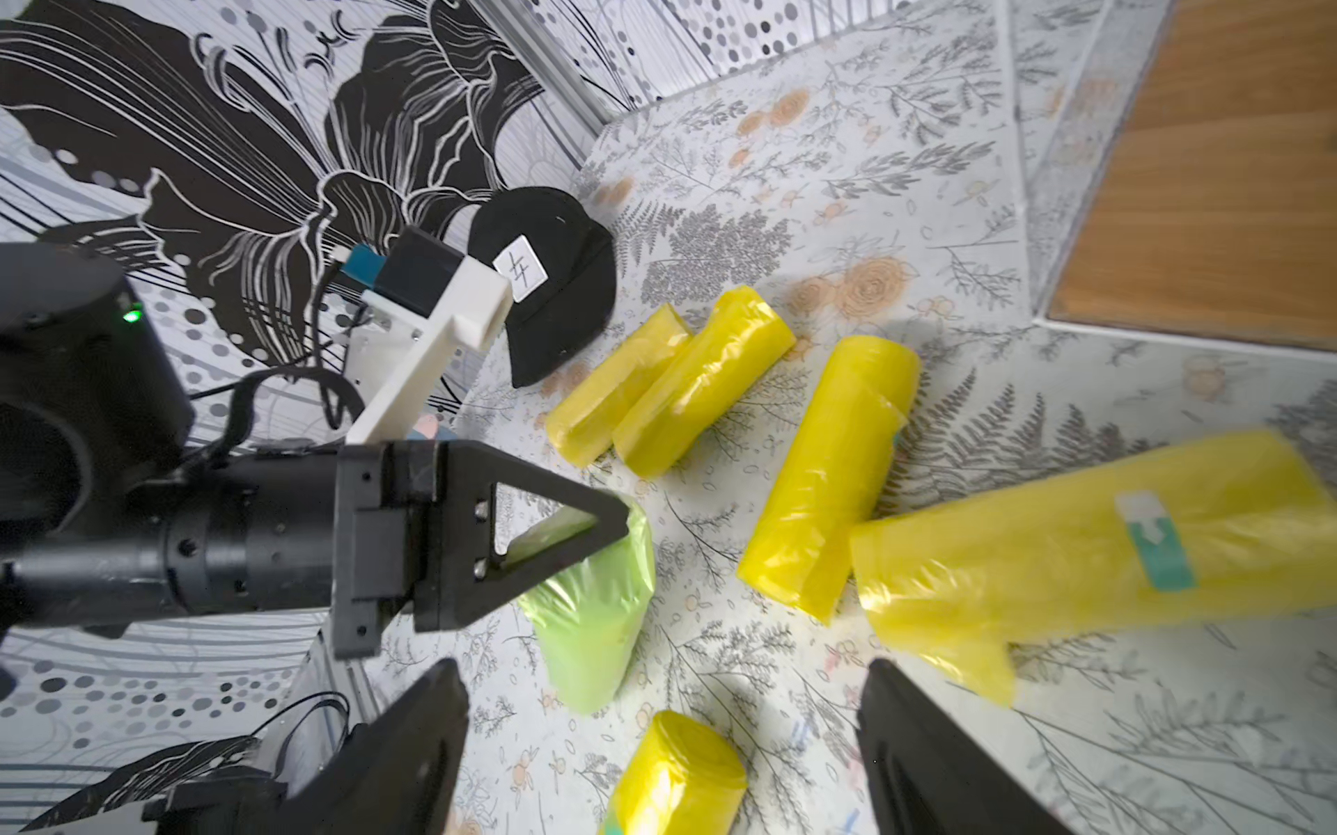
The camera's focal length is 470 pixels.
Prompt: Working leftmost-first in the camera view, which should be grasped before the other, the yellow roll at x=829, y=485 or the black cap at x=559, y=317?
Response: the black cap

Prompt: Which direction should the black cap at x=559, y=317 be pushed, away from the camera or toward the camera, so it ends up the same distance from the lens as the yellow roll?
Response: toward the camera

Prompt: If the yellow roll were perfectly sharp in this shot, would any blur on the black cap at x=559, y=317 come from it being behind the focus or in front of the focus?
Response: behind the focus

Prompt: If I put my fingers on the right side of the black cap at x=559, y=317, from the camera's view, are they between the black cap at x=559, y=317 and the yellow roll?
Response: yes

